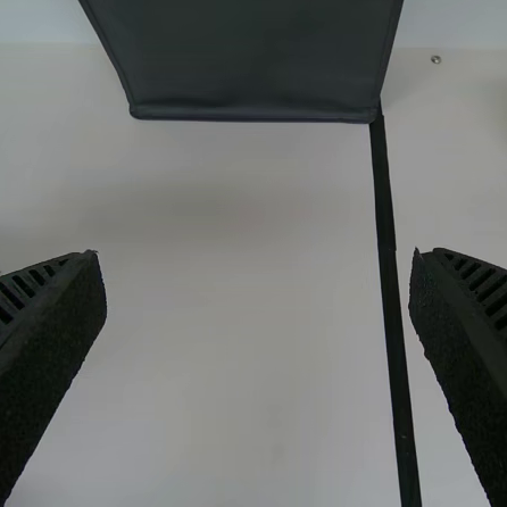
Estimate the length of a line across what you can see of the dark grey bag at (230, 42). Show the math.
Actual span ≈ 29.2 cm
Opposite edges: (101, 42), (392, 42)
Span in pixels = 392 − 101 = 291 px
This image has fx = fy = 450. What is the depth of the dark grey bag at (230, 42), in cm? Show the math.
Distance = focal length × actual span / span in pixels = 450 × 29.2 / 291 = 45.2 cm
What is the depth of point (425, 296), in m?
0.10
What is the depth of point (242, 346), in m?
0.42
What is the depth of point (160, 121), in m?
0.54
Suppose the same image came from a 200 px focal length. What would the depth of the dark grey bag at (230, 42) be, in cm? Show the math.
Distance = focal length × actual span / span in pixels = 200 × 29.2 / 291 = 20.1 cm
